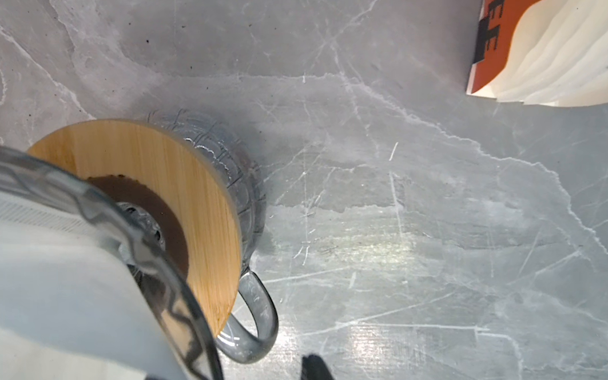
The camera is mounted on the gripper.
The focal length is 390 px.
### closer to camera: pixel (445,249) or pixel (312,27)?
pixel (312,27)

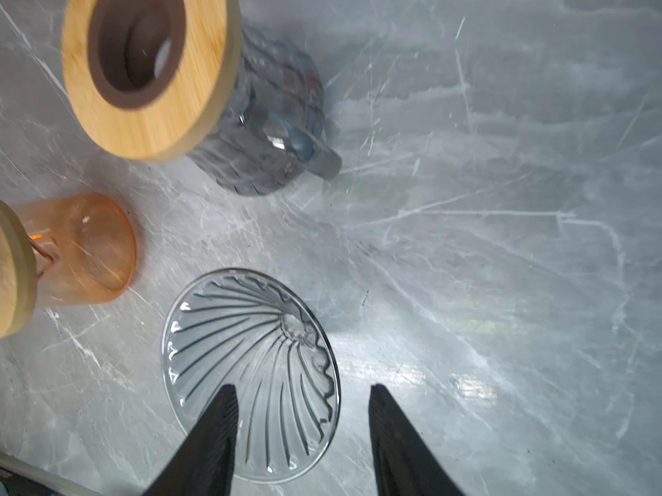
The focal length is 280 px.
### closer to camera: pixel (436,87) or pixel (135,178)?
pixel (436,87)

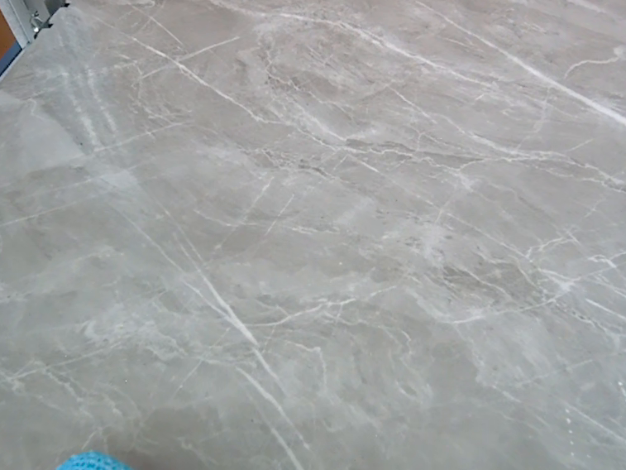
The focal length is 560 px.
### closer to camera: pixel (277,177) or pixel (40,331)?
pixel (40,331)

